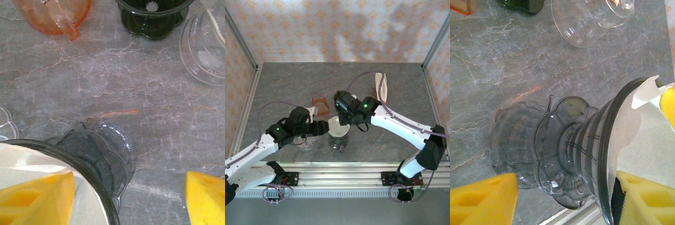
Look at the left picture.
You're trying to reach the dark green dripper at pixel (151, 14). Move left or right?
Right
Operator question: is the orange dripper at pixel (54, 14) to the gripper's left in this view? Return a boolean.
True
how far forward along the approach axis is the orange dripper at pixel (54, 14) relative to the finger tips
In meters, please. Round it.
0.15 meters
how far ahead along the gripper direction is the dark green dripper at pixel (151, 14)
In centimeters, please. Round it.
14 centimeters
